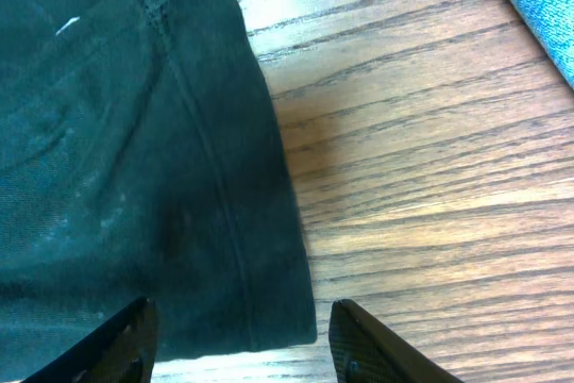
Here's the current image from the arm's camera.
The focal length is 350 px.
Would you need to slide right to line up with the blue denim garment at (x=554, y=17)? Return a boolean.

true

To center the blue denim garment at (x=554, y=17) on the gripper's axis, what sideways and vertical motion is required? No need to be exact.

right 8 centimetres; up 7 centimetres

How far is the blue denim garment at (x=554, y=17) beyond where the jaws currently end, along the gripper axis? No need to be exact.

3 centimetres

